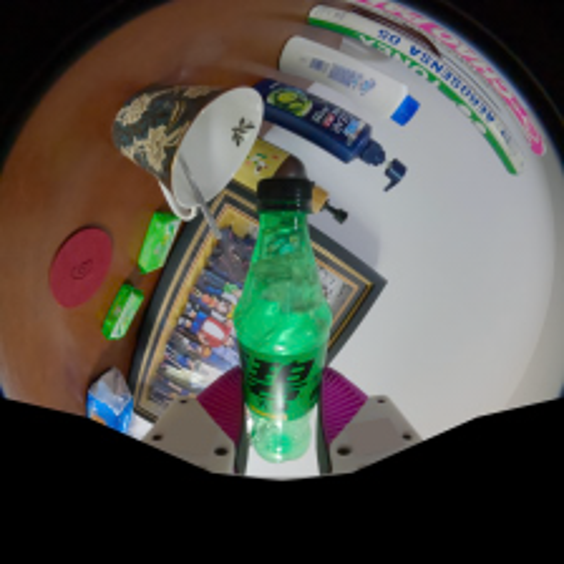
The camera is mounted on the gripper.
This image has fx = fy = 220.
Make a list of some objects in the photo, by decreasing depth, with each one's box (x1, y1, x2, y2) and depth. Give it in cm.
- framed photo: [128, 181, 385, 420], 38.0 cm
- green candy packet: [138, 212, 181, 274], 24.1 cm
- green candy packet: [103, 285, 144, 340], 23.7 cm
- dark blue pump bottle: [254, 78, 385, 166], 22.1 cm
- floral ceramic mug: [113, 86, 264, 222], 14.2 cm

